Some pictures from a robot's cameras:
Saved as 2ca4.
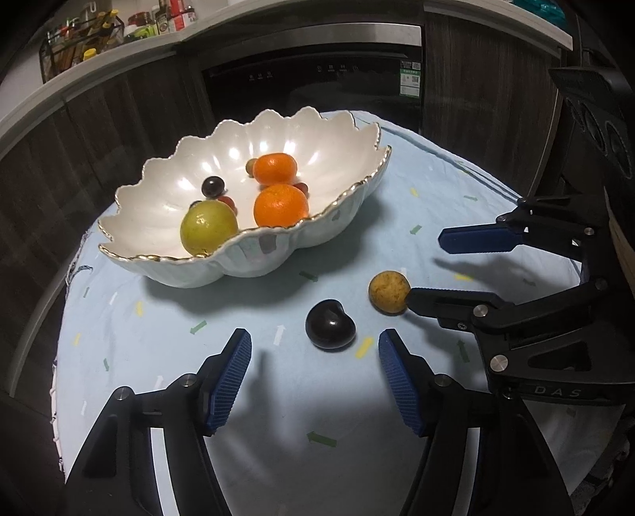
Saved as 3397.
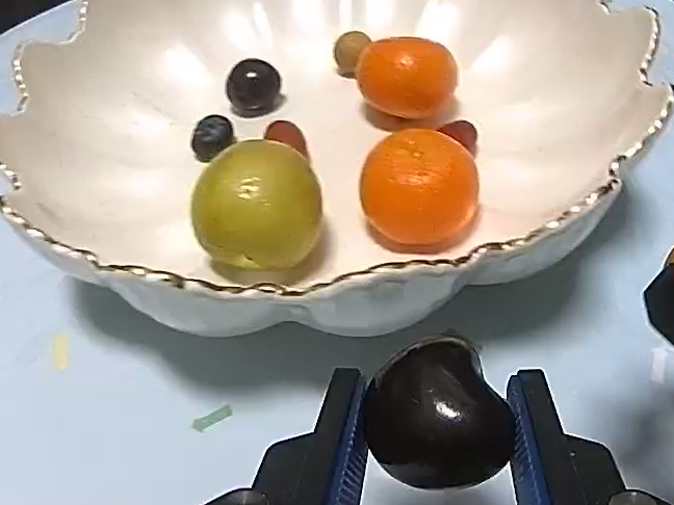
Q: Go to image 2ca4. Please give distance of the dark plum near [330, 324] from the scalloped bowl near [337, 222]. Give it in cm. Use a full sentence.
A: Measured point to point, the dark plum near [330, 324] and the scalloped bowl near [337, 222] are 6.0 cm apart.
